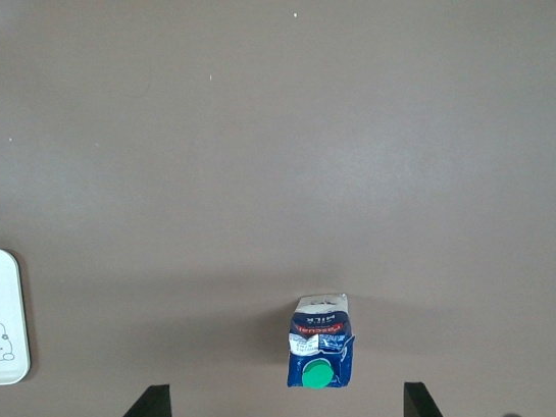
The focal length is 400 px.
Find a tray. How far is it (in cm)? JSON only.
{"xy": [0, 317], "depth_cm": 62.5}
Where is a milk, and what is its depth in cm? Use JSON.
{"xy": [318, 355], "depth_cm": 42.7}
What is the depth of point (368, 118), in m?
0.59
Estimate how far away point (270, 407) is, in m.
0.64
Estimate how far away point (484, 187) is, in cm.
60.3
